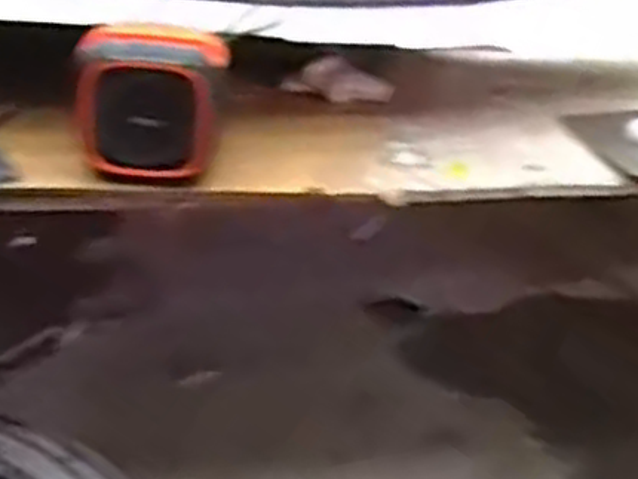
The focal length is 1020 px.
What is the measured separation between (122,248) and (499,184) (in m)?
0.89

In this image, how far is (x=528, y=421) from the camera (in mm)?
1378

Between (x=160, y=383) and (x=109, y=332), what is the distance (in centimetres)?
10.9

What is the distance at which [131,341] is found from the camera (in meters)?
1.56

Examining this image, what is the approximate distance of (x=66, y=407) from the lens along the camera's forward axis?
1.54 m

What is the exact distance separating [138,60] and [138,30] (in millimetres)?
27

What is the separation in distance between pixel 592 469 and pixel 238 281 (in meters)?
0.59

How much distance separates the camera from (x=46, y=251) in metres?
1.55

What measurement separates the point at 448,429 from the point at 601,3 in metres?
0.60

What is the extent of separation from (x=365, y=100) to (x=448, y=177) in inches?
5.13

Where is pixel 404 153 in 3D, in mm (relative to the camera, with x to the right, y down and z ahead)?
(71, -72, 841)

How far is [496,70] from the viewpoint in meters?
1.04

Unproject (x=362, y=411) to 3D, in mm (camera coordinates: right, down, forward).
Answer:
(62, 240, 1460)

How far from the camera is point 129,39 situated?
2.380 feet

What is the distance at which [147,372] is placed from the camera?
1560mm

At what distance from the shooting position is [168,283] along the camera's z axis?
1595 mm

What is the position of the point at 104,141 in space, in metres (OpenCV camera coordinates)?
(-0.151, -0.070, 0.721)

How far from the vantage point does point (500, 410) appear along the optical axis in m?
1.40
